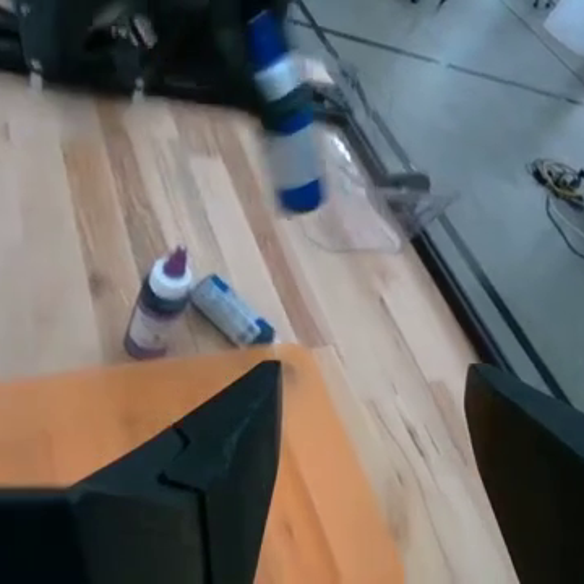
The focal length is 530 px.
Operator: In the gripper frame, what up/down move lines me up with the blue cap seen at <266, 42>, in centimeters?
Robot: The TCP, moving up or down in the tool frame to center on the blue cap seen at <266, 42>, needs to go 8.6 cm up.
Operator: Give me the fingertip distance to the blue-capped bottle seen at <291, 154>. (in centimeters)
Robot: That's about 23.5 cm.
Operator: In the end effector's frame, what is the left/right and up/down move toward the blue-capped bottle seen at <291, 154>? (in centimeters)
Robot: You'd move 3.2 cm to the left and 2.3 cm up.
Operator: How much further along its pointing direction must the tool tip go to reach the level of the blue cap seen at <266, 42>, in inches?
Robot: 9.5 in along the approach axis.
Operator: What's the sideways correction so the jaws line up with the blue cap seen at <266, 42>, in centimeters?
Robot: 4.6 cm to the left, approximately.
